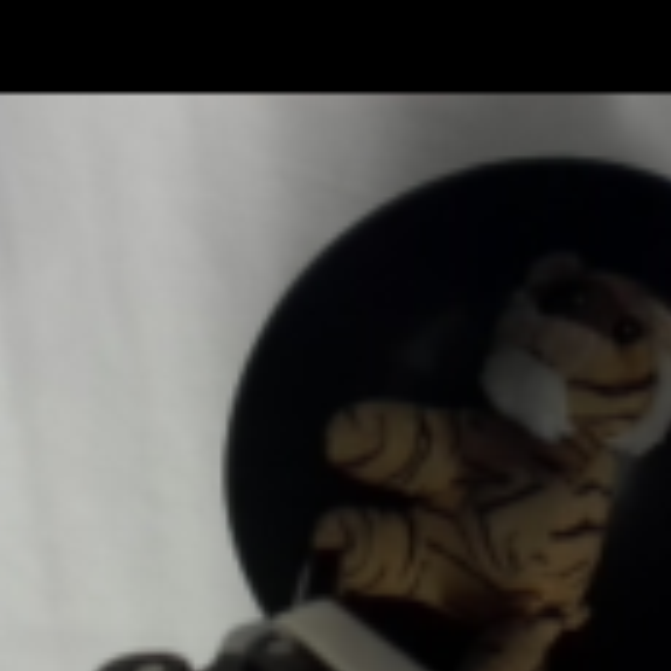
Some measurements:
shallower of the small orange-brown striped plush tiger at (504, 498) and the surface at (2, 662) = The small orange-brown striped plush tiger at (504, 498)
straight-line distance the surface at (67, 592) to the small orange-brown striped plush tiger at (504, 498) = 7.4 in
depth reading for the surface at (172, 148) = 10.2 in
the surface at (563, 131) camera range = 9.7 in
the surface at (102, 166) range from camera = 10.3 in
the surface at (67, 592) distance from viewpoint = 11.1 in
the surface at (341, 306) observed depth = 8.6 in
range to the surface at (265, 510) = 8.4 in
